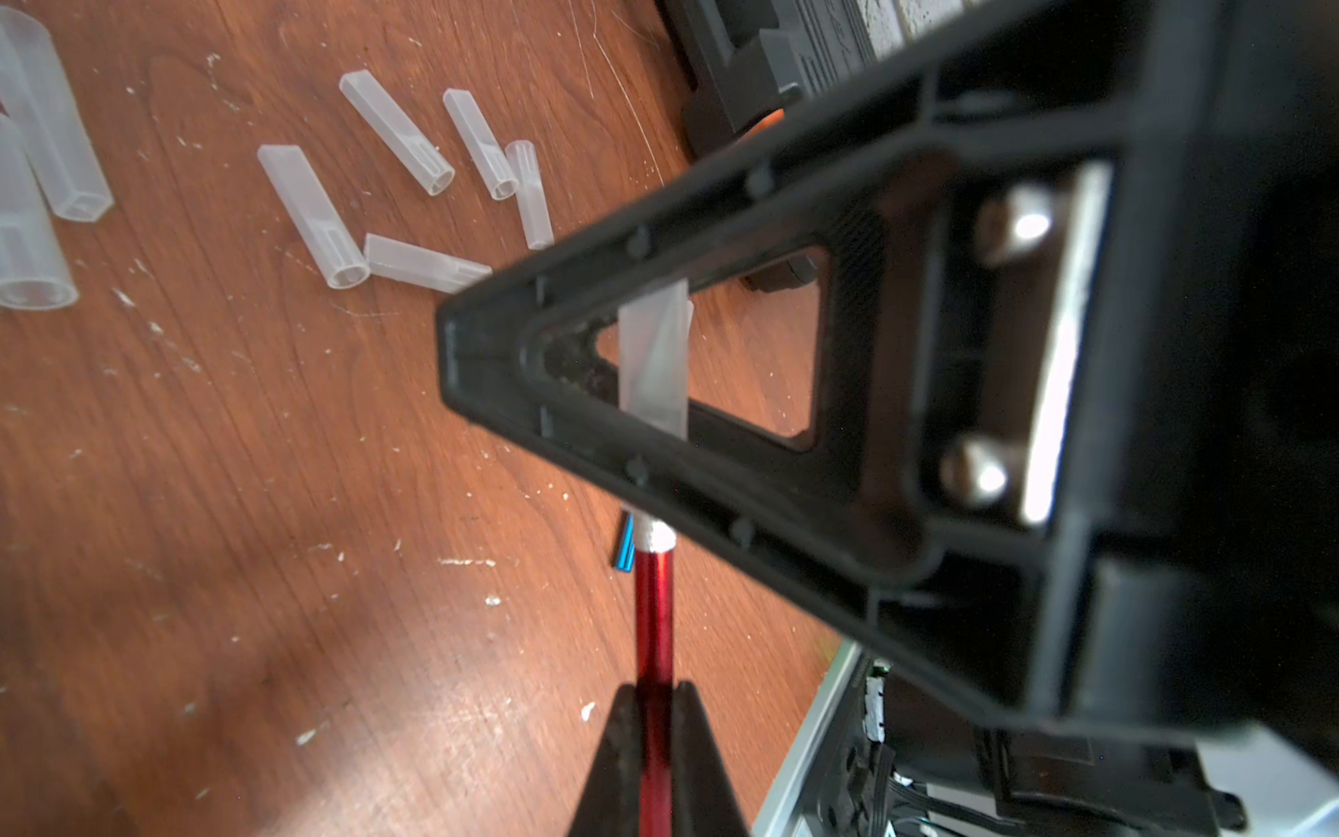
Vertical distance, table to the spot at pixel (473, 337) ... 9.7 centimeters
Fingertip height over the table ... 8.8 centimeters
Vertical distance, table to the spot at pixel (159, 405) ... 0.0 centimeters
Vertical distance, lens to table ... 16.4 centimeters
